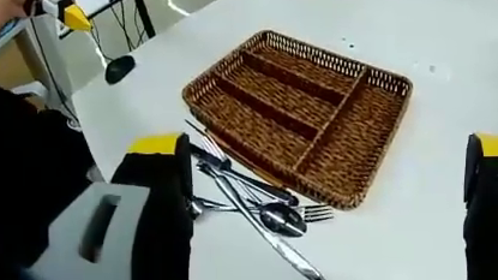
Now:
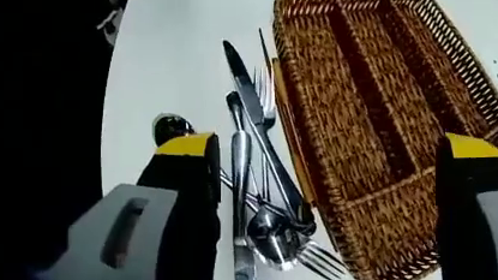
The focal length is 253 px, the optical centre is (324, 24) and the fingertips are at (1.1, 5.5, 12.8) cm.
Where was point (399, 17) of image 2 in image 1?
[258, 59]
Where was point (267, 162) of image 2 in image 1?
[243, 183]
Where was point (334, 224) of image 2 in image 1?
[302, 187]
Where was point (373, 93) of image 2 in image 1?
[270, 110]
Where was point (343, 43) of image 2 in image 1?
[236, 95]
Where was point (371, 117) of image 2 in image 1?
[279, 123]
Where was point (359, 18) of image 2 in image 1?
[236, 75]
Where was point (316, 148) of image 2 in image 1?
[261, 157]
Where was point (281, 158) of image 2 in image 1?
[248, 175]
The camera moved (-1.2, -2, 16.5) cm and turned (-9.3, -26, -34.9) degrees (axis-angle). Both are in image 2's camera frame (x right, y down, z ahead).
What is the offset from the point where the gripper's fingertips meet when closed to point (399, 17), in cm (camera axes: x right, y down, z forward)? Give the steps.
Same point in image 1: (258, 59)
Lens distortion: too large to triangulate
Depth by eye ≈ 35.1 cm
Right of the camera ≈ 10.7 cm
Down from the camera ≈ -1.0 cm
From the fingertips = (right, down, depth) − fingertips = (10.7, -1.0, 35.1) − (1.1, 5.5, 12.8) = (9.6, -6.5, 22.3) cm
Between the fingers? no
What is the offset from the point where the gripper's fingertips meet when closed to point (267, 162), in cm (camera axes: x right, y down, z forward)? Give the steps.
Same point in image 1: (243, 183)
Lens distortion: noticeable, but triangulation still works here
With the camera's turn undone = (243, 183) rotated by (9.3, 26, 34.9) degrees = (303, 90)
Disparity in y = 90 − 162 = -72 px
Pixels from centre = 90 − 24 = 66 px
Depth = (focal length × move down − pixels from centre × move ahead) ÷ disparity = (253 × (-2) − 66 × 16.5) ÷ (-72) = (-506 − 1089) ÷ (-72) = -1595 ÷ (-72) = 22.2 cm
Right of the camera ≈ -5.7 cm
Down from the camera ≈ 13.9 cm
From the fingertips = (right, down, depth) − fingertips = (-5.7, 13.9, 22.2) − (1.1, 5.5, 12.8) = (-6.8, 8.4, 9.4) cm
Between the fingers? no
